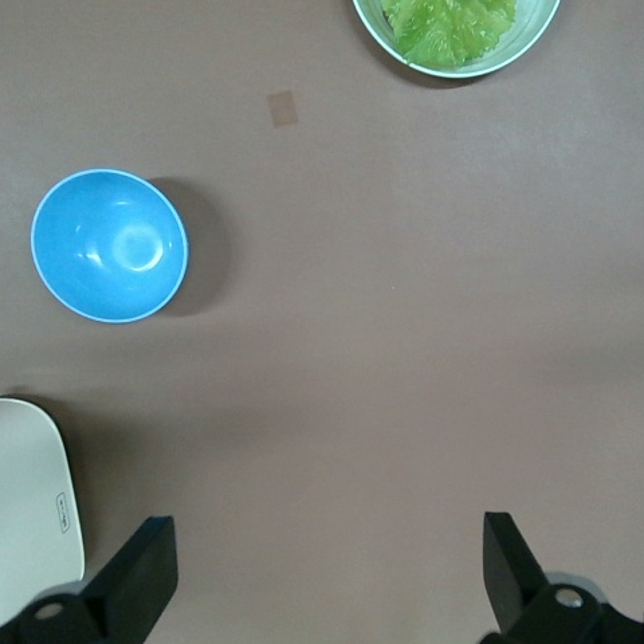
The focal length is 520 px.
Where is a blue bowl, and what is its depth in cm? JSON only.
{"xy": [109, 240], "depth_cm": 49.5}
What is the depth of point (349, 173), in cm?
50.5
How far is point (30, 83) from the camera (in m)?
0.476
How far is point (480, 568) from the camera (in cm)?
59.9
